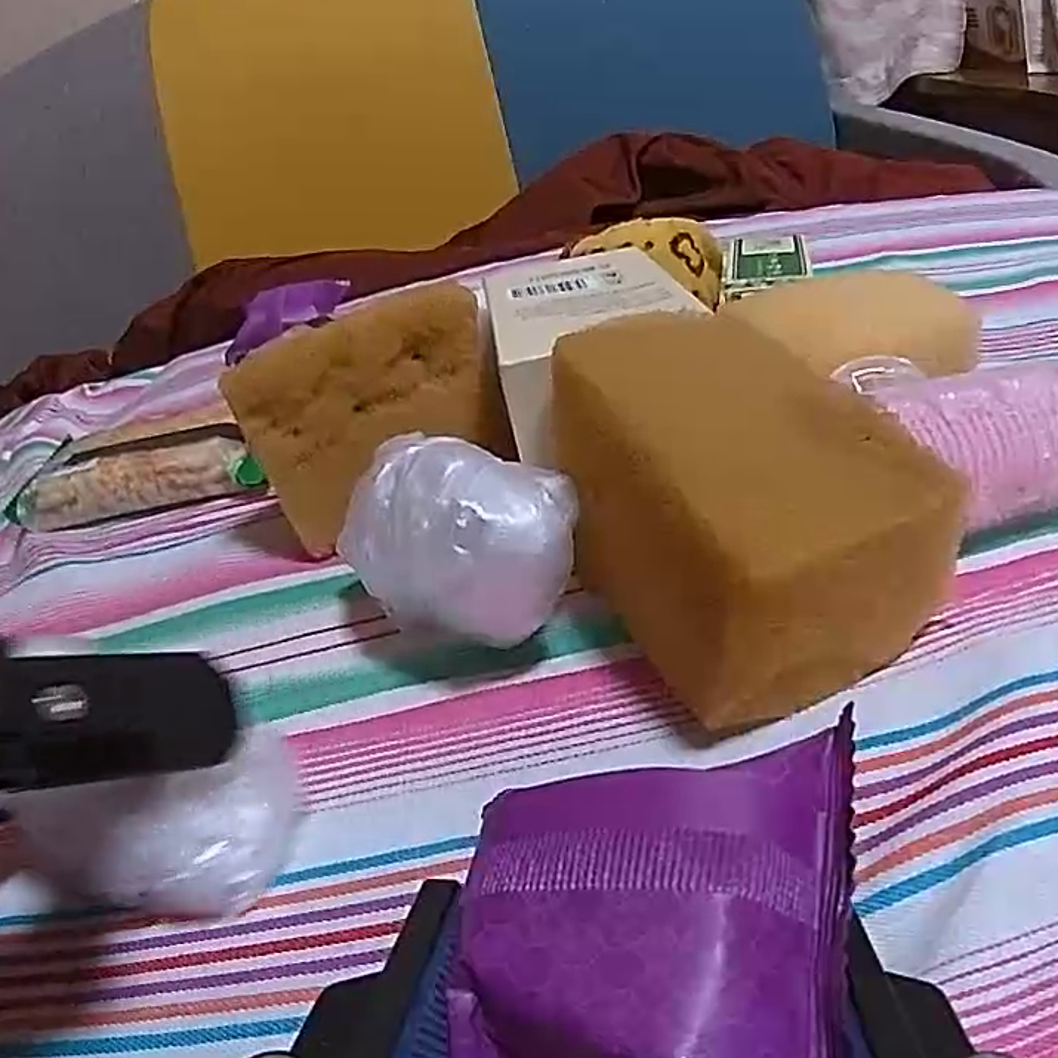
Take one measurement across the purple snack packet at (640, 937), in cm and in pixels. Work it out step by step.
Actual span ≈ 4.5 cm
Edge pixels: (459, 928), (843, 948)
Span in pixels = sqrt((843 - 459)^2 + (948 - 928)^2) = 385 px
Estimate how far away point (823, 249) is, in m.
0.404
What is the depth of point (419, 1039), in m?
0.090
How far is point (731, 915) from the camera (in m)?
0.095
